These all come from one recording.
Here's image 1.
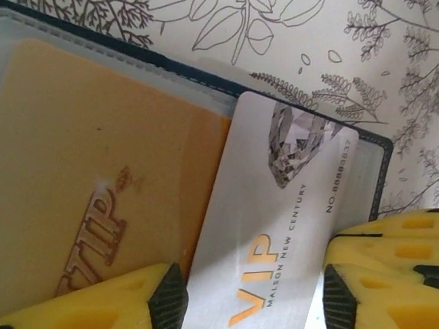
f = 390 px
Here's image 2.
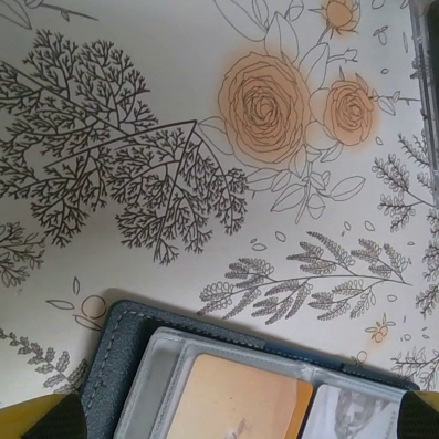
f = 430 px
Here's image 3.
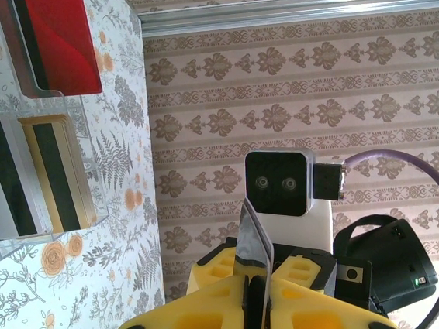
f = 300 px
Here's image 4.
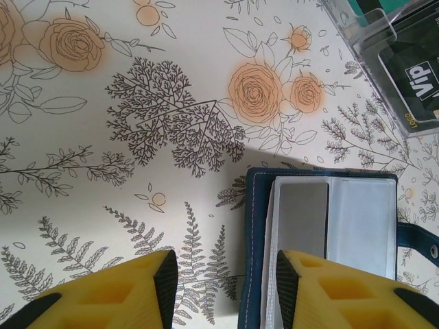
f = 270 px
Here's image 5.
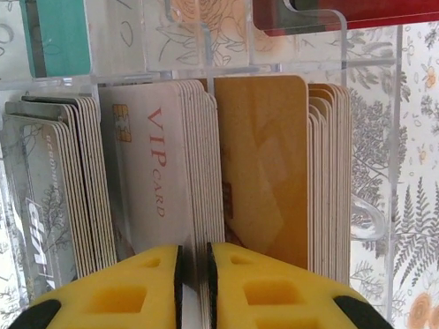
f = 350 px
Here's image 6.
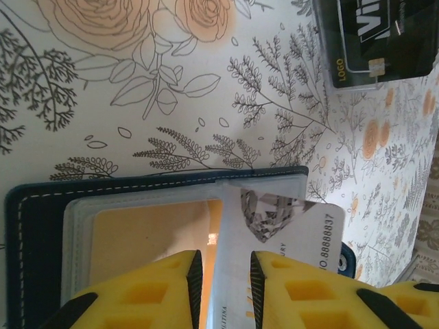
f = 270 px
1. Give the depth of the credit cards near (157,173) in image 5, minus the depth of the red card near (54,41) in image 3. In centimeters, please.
-13.5 cm
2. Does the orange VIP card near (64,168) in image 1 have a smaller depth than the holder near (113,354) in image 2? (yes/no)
yes
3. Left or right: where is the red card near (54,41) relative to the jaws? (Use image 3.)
left
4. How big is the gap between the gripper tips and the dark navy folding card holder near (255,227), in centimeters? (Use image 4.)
6.1 cm
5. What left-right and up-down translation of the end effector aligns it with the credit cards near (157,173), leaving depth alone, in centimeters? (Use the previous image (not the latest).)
left 1.0 cm / up 2.3 cm
